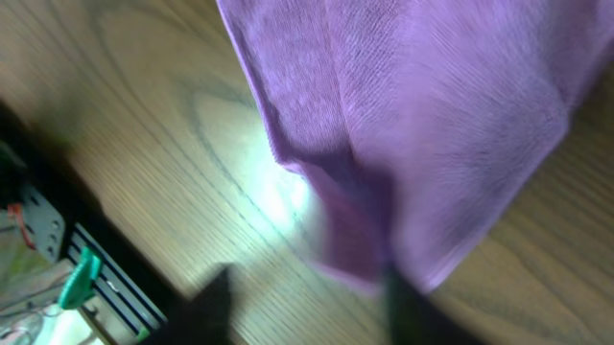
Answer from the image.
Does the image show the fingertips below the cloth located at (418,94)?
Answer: Yes.
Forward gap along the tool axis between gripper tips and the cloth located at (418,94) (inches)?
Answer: Approx. 3.3 inches.
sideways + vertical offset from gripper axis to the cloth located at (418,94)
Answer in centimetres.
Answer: 5.6 centimetres right, 4.2 centimetres up.
